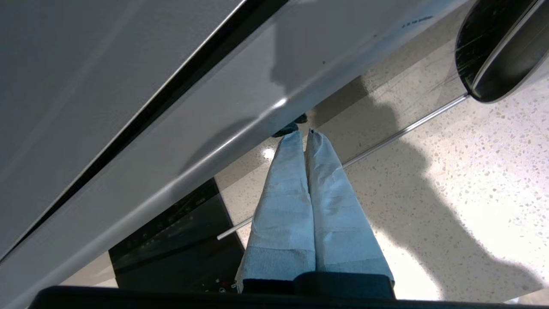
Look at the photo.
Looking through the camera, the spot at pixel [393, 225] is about 336 millimetres away.
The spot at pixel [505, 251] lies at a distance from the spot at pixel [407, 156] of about 139 millimetres.
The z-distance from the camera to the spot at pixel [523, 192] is 285 millimetres.
